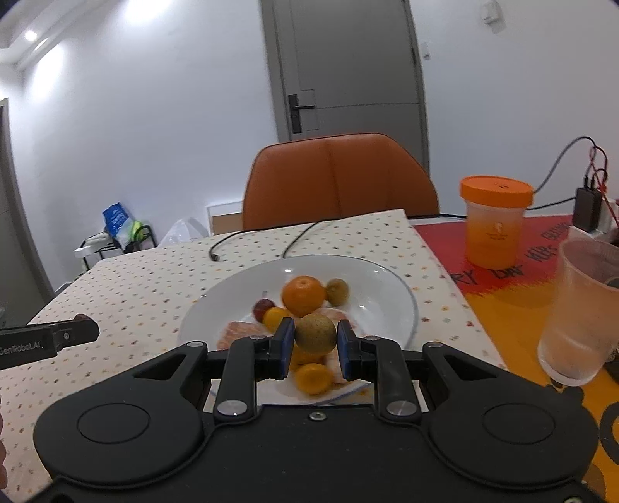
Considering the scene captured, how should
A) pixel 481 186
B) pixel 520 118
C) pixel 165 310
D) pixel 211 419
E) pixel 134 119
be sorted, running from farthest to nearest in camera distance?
1. pixel 134 119
2. pixel 520 118
3. pixel 165 310
4. pixel 481 186
5. pixel 211 419

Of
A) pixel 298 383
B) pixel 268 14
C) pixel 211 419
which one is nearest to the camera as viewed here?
pixel 211 419

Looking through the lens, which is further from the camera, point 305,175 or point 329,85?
point 329,85

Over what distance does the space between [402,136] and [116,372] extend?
1.72 metres

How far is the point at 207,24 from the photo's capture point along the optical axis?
4.082 ft

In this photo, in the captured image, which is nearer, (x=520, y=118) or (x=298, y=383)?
(x=298, y=383)

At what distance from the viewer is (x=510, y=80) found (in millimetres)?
671

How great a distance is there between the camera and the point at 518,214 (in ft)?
0.95

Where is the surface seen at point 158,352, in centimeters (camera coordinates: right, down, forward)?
(-16.8, 10.1, 25.9)

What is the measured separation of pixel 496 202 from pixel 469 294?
11.1 cm

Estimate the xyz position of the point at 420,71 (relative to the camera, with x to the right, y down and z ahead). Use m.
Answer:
(0.604, -1.087, 1.375)

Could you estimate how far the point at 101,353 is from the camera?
257 millimetres

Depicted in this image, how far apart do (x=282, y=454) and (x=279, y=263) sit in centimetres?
29.0

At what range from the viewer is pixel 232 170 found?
165.9cm

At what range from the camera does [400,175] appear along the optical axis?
0.68 metres

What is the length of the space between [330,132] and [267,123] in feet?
1.23

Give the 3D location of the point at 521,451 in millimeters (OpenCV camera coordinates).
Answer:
(38, 37, 35)

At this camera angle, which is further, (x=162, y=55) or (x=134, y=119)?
(x=134, y=119)

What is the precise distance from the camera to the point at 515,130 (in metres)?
0.74

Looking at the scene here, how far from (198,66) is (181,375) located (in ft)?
6.19

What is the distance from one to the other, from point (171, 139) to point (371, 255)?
1.70 m

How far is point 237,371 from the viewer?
0.07 metres

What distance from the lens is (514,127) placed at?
0.74 m
